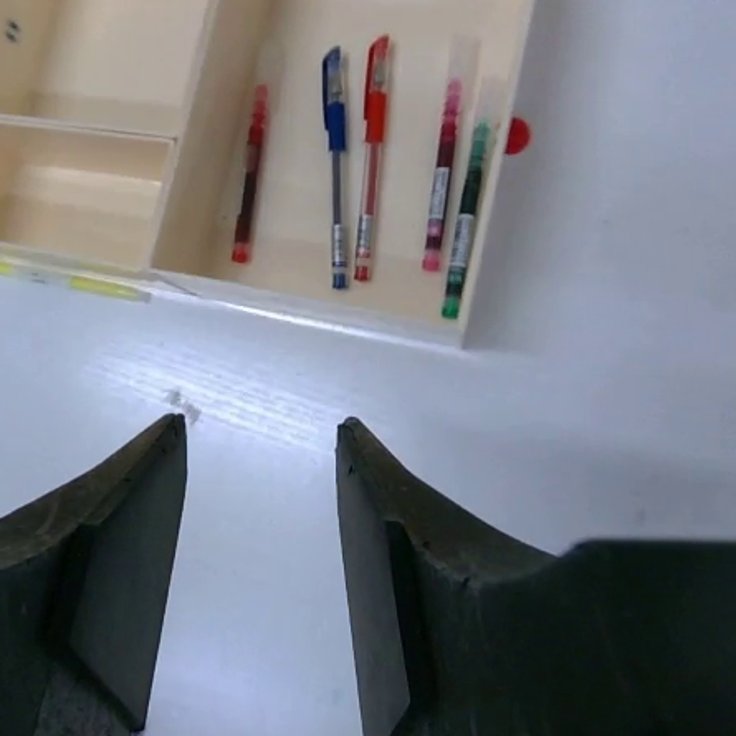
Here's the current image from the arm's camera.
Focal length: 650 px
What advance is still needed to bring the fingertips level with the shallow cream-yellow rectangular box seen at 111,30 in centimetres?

37.4 centimeters

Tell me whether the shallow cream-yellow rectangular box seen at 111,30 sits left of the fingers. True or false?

True

